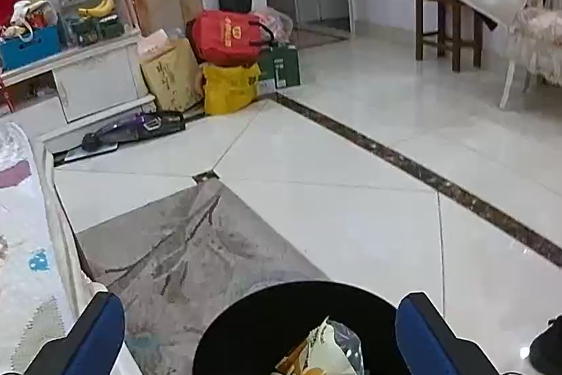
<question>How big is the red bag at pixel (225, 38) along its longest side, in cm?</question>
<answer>roughly 39.3 cm</answer>
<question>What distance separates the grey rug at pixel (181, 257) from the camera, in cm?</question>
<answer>roughly 112.2 cm</answer>
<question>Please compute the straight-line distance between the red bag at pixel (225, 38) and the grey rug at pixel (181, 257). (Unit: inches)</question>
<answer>roughly 44.4 in</answer>
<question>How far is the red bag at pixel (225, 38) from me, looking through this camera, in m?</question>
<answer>roughly 1.821 m</answer>
